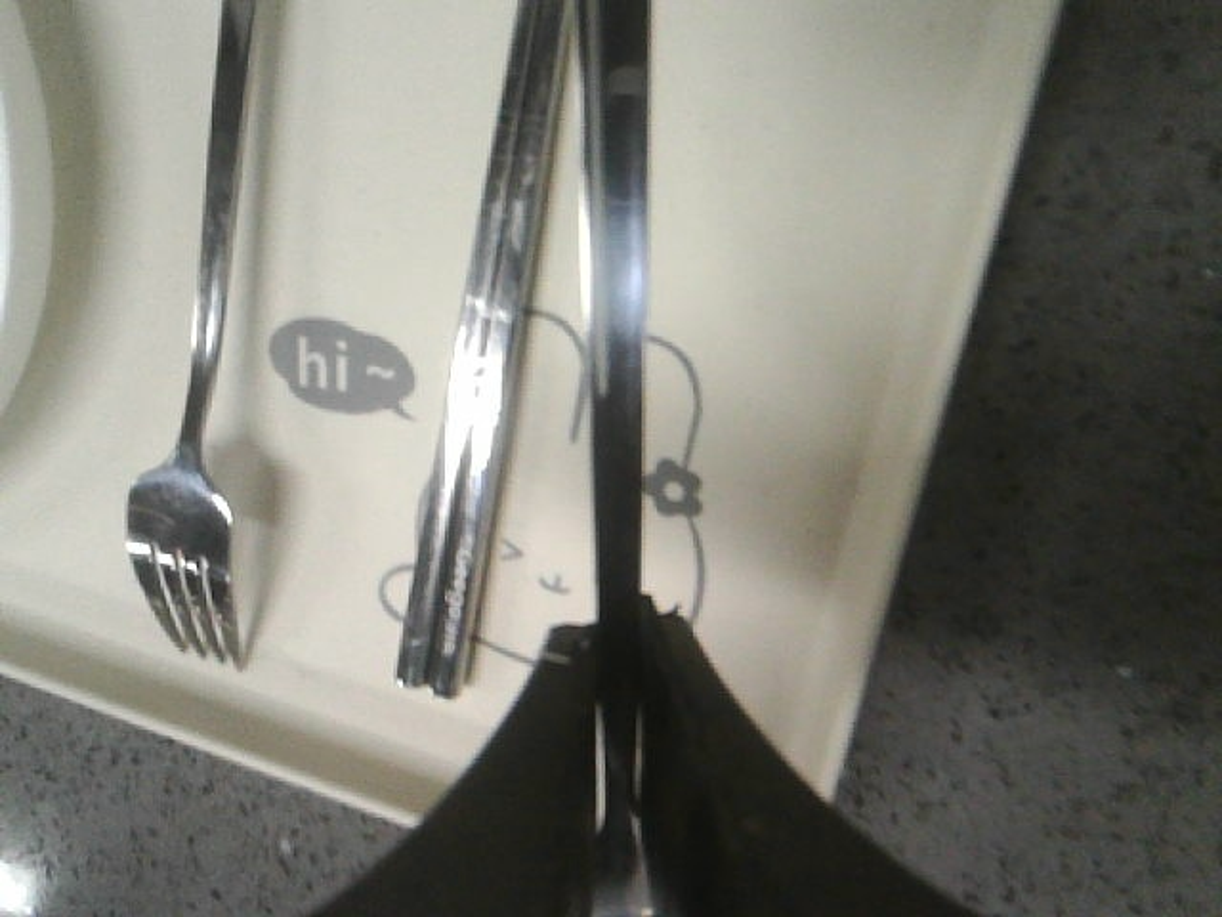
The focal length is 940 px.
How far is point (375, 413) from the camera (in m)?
0.194
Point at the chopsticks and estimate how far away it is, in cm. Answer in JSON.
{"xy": [489, 346], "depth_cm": 18.5}
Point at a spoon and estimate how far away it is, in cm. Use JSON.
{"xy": [617, 287], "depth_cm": 9.4}
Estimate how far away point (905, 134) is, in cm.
16.1
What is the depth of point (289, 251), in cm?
19.1
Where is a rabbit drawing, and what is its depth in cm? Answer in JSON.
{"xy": [659, 490], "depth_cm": 18.2}
